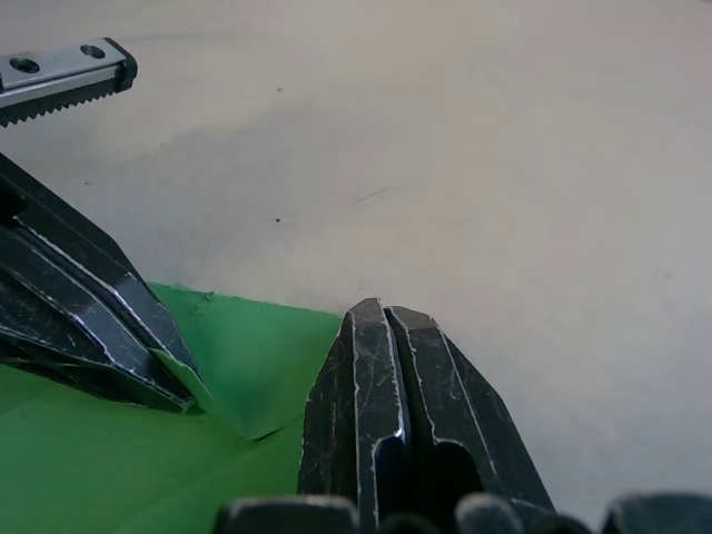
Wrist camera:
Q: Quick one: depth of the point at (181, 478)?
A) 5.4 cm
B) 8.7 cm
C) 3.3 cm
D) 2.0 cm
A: B) 8.7 cm
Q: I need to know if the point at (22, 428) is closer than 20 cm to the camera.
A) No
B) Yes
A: B) Yes
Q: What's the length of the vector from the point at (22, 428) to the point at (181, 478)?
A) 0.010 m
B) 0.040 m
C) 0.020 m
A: B) 0.040 m
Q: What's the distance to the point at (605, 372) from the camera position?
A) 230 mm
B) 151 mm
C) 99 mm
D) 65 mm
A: C) 99 mm
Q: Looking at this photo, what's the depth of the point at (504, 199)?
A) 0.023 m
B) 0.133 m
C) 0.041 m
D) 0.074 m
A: B) 0.133 m
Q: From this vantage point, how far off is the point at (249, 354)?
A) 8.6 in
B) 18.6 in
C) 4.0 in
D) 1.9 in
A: C) 4.0 in
